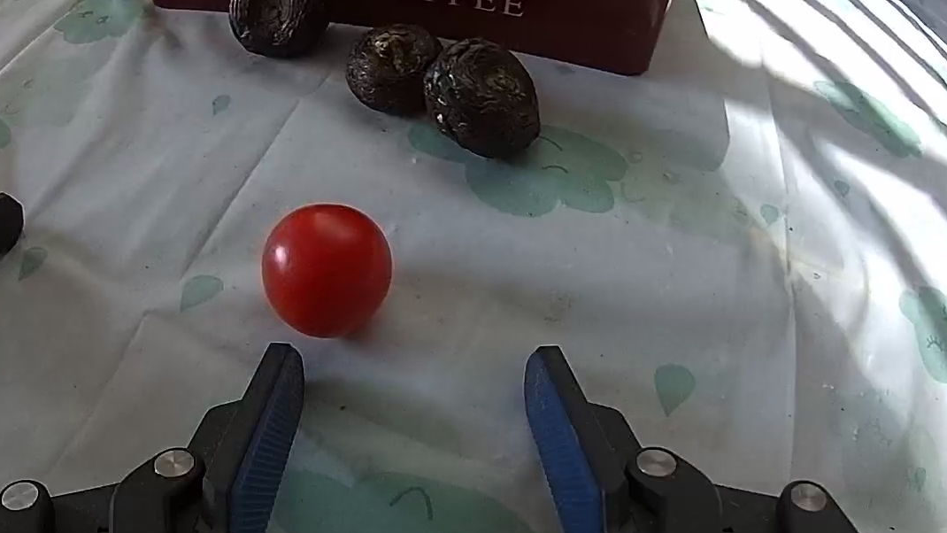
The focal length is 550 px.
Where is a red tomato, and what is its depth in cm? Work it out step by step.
Position in the image: (325, 271)
Edge pixels: (327, 204), (327, 338)
Size in the image = 338 - 204 = 134 px
Real size: about 3.0 cm
Distance = focal length * real size / size in the image = 550 * 3.0 / 134 = 12.3 cm
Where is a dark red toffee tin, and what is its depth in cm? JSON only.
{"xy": [416, 0], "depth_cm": 19.7}
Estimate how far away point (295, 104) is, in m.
0.18
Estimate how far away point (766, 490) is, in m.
0.10
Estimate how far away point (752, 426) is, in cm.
11.4
